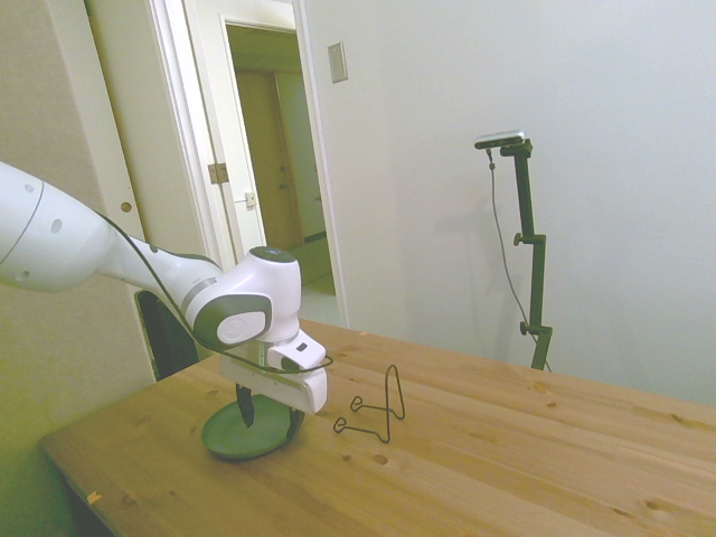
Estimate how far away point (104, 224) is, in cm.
47.5
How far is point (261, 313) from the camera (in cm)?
60.6
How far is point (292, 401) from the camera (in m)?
0.706
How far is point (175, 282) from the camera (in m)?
0.634
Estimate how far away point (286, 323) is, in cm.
66.2
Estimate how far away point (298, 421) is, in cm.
73.8
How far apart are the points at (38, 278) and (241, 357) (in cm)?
35.3
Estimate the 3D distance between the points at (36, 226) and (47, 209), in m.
0.020
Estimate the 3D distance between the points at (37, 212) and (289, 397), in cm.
43.7
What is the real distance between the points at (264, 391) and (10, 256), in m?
0.421
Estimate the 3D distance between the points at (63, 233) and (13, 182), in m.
0.058
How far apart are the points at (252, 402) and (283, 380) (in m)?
0.114
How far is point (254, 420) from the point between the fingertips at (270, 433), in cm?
4.0
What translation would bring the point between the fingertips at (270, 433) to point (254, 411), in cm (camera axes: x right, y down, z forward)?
-3.0, -3.7, 0.9
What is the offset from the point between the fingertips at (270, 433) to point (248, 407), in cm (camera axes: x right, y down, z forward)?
-3.5, -5.0, -1.2
